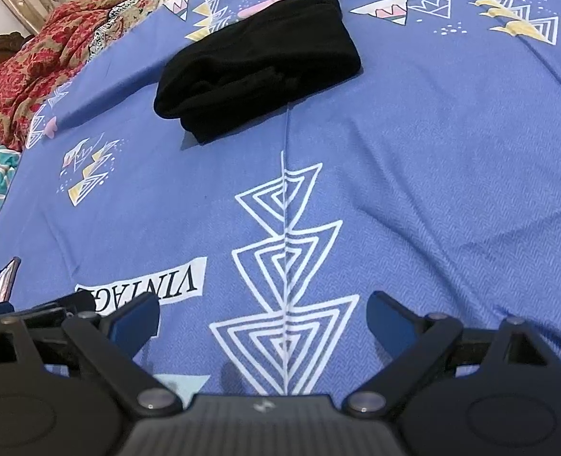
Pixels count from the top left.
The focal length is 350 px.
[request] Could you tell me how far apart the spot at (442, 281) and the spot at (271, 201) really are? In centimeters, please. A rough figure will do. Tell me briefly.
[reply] Best guess: 14 centimetres.
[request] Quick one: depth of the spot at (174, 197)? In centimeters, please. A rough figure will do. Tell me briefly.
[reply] About 32 centimetres from the camera.
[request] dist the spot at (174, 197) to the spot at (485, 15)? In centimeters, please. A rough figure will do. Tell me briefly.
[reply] ~38 centimetres
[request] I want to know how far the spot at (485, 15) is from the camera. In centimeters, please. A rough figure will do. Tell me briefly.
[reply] That's 27 centimetres.
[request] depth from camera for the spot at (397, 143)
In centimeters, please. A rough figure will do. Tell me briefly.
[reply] Maybe 23 centimetres.
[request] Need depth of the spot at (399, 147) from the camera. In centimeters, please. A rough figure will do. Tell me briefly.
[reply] I'd say 22 centimetres.
